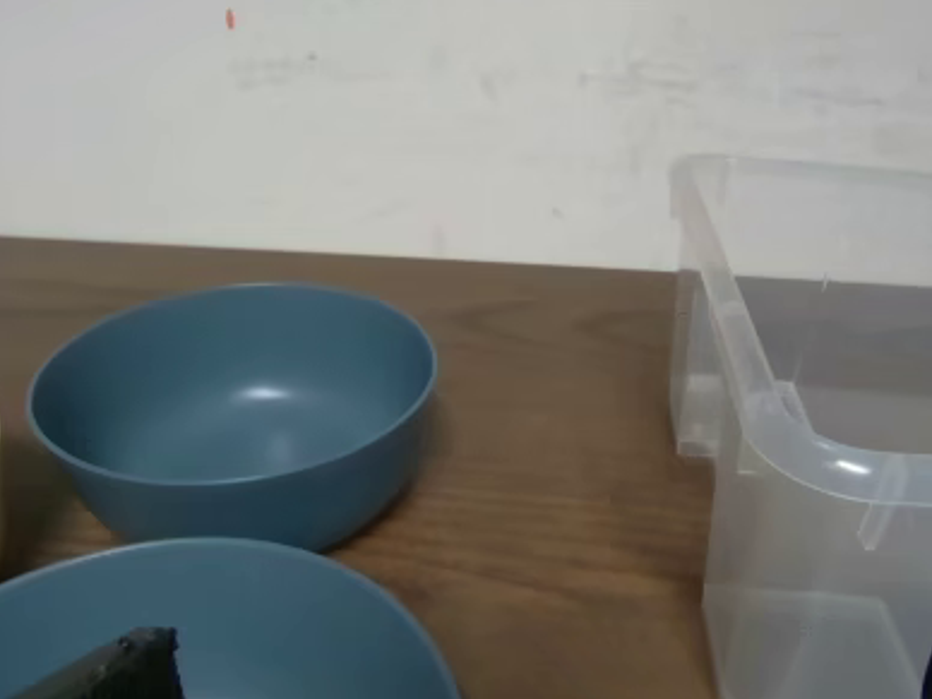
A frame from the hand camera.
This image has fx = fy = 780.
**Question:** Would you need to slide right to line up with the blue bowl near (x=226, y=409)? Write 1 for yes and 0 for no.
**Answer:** 0

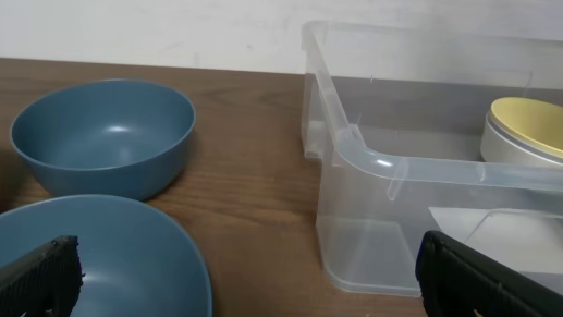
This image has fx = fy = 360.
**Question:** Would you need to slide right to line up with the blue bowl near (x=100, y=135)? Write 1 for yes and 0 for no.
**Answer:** 0

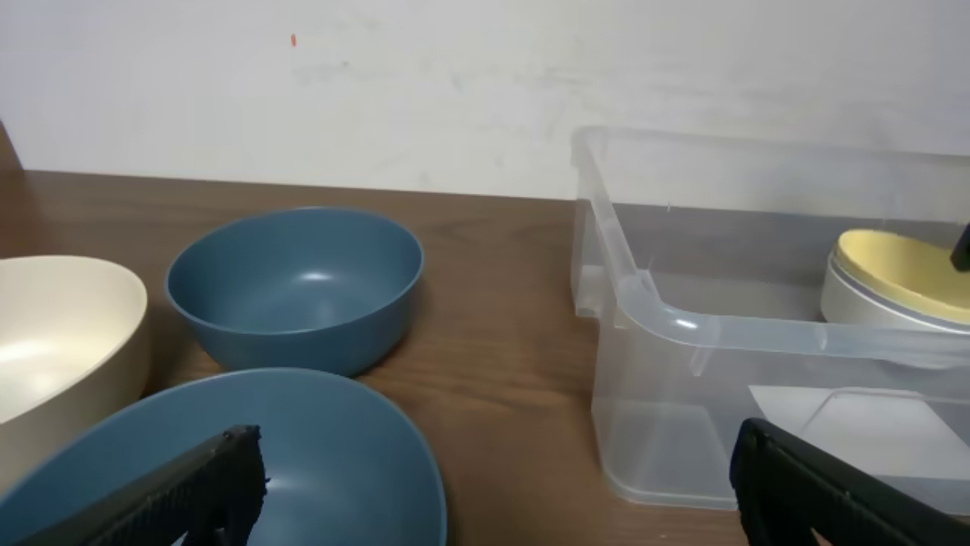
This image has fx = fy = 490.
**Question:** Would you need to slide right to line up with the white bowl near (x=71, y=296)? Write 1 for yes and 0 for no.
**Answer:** 0

